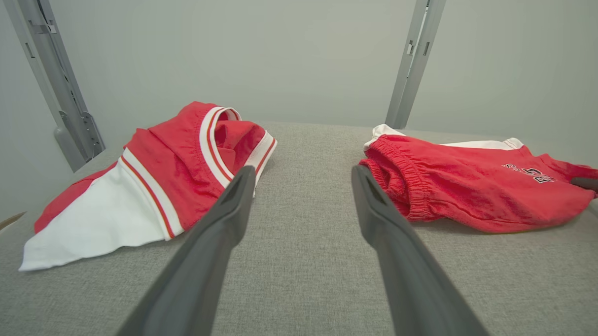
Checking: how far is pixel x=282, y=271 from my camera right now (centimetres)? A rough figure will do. Around 21 centimetres
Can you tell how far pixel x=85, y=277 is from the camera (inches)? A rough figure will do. Around 7 inches
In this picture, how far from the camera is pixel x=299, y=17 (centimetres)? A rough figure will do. Around 62 centimetres
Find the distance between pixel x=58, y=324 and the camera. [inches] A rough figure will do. Around 6 inches
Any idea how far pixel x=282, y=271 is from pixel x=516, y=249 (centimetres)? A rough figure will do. Around 23 centimetres
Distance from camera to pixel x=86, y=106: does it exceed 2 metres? No
